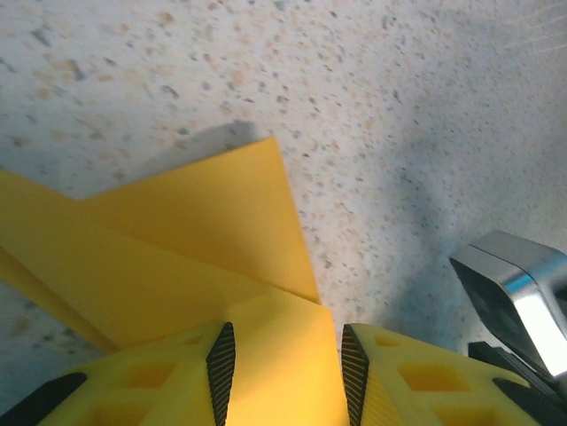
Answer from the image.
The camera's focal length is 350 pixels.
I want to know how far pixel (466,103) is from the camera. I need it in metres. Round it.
0.21 metres

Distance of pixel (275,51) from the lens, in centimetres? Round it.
12 centimetres

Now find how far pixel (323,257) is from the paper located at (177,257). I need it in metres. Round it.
0.06 metres

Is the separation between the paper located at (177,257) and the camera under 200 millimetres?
Yep

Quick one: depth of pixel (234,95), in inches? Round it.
4 inches

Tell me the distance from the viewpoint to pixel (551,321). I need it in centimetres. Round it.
11 centimetres

